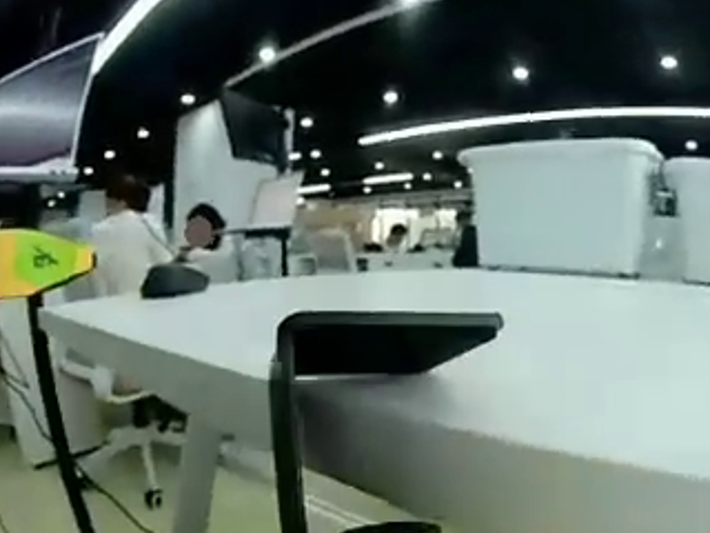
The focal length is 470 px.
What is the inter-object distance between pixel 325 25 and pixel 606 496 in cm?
424.7

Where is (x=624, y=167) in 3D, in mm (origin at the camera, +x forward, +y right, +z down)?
(790, 510, -212)

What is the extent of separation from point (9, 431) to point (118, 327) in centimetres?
239.7

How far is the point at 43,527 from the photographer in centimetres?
111.2

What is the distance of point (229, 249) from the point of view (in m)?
2.297

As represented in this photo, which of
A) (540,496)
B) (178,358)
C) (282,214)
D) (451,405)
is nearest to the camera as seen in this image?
(540,496)

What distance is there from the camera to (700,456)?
6.6 centimetres

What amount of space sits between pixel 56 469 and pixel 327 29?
3.723m

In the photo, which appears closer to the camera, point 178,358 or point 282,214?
point 178,358

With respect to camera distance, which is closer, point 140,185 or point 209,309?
point 209,309

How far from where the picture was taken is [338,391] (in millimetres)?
121

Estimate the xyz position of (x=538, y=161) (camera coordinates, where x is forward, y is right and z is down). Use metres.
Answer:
(0.908, 0.371, -0.230)

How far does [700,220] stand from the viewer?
706 millimetres

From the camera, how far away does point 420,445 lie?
10.0 cm

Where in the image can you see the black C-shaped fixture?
[282, 456]

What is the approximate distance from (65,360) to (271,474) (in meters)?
0.906

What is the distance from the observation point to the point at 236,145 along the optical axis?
6.503 feet

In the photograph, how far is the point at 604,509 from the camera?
0.070m
